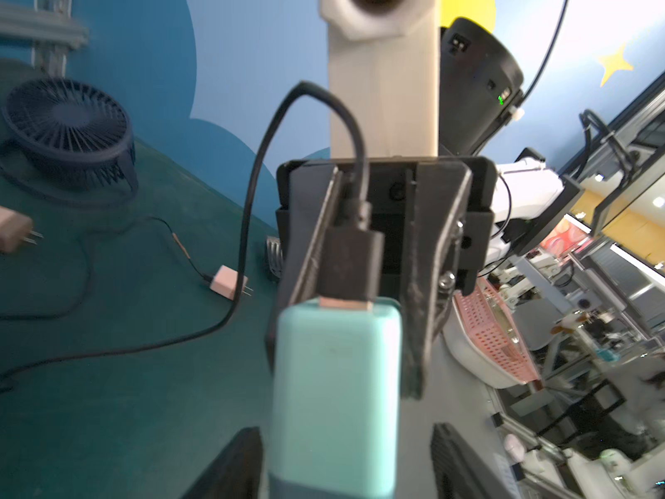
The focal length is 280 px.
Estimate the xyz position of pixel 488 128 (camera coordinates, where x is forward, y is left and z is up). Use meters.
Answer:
(0.175, -0.099, 0.071)

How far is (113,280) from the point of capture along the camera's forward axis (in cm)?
36.0

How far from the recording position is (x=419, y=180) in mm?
103

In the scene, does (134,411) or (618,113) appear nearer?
(134,411)

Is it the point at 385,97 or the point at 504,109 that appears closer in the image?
the point at 385,97

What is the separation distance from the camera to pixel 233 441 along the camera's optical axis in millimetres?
81

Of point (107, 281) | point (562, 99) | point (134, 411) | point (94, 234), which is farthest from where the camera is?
point (562, 99)

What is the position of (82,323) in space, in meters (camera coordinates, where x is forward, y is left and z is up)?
(0.310, 0.266, -0.074)

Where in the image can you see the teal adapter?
(336, 389)

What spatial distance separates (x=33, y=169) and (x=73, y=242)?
0.118m

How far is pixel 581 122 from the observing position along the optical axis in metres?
0.567

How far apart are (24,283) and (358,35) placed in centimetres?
40.2

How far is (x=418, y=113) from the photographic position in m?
0.111

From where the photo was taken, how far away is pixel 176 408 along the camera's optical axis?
0.996 feet

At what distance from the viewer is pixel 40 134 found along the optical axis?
0.359 m

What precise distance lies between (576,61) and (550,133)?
0.389ft

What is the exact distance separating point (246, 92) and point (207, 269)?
0.337m

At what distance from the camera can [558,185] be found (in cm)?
35.1
